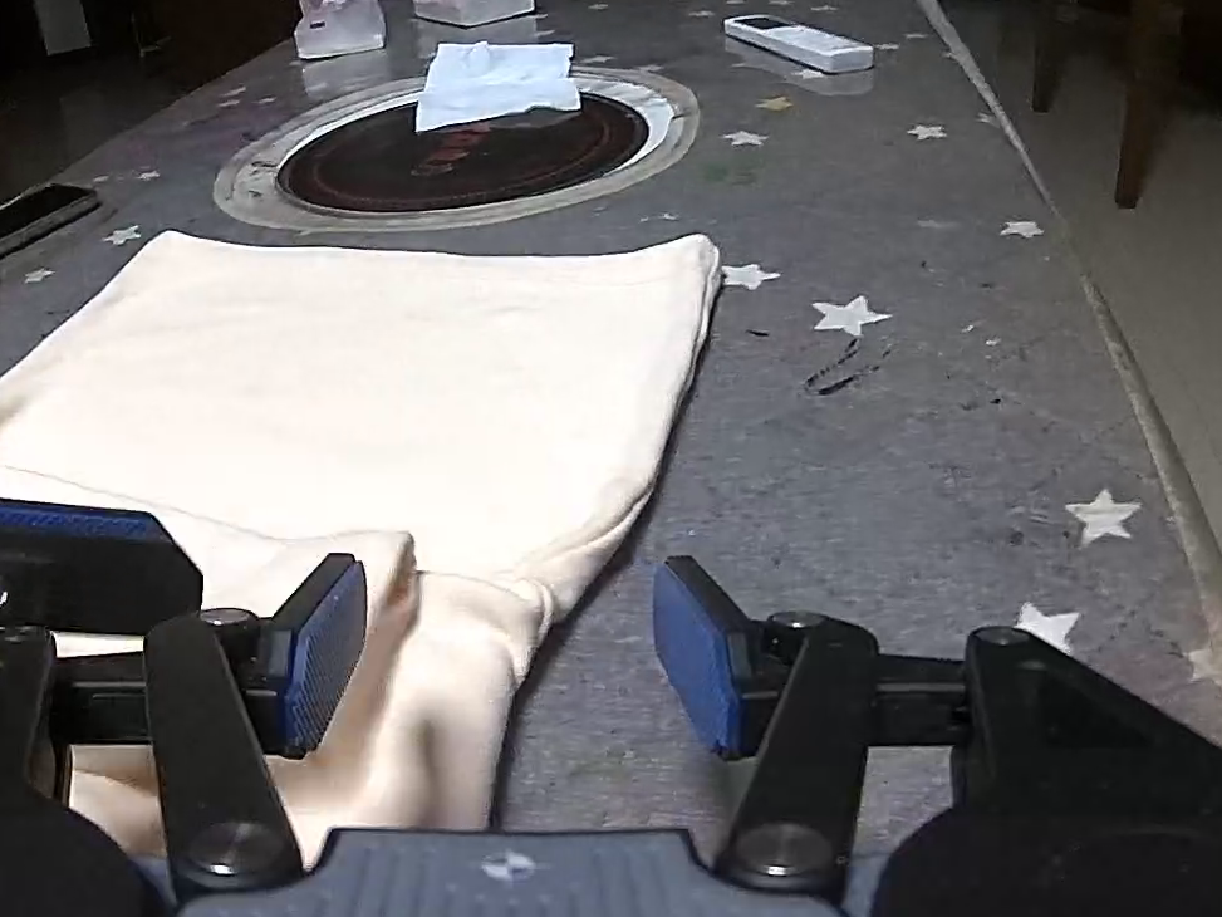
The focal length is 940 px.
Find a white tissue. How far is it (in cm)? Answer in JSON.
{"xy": [496, 84], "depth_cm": 67.0}
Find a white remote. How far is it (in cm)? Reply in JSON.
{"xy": [798, 44], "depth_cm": 65.2}
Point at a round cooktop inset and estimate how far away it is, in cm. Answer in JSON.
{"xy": [465, 160], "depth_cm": 56.1}
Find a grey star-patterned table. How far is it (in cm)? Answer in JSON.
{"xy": [886, 285], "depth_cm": 36.2}
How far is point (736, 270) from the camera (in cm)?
38.7
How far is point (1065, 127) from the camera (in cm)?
236.5
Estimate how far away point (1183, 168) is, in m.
2.04
